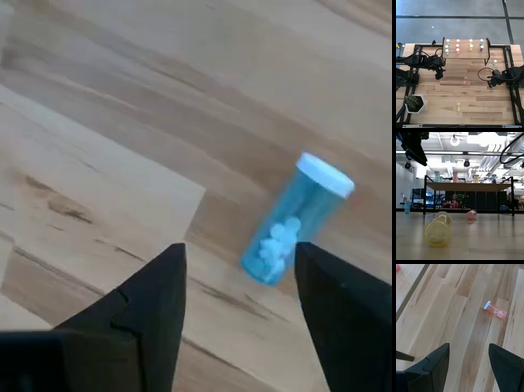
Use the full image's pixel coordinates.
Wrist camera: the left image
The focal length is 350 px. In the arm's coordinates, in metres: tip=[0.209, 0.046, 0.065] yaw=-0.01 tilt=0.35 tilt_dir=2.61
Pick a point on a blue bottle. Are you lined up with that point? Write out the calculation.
Blue bottle: at (293, 221)
Where the gripper would land: (277, 206)
Error right in the image ≈ 0.008 m
Error up in the image ≈ -0.007 m
Image right, in the arm's axes = (cos(yaw), sin(yaw)) = (cos(-0.01), sin(-0.01)) = (1.000, -0.010)
Image up, in the arm's axes = (-sin(yaw), cos(yaw)) = (0.010, 1.000)
Move = error right · image right + error up · image up = 0.008 · (1.000, -0.010) + (-0.007) · (0.010, 1.000) = (0.008, -0.007) m
Goal = tip + move = (0.209, 0.046) + (0.008, -0.007) = (0.217, 0.039) m
Distance to move = √(0.008² + (-0.007)²) = 0.011 m
Lined up (within 0.02 m)? 0.011 < 0.02, so yes
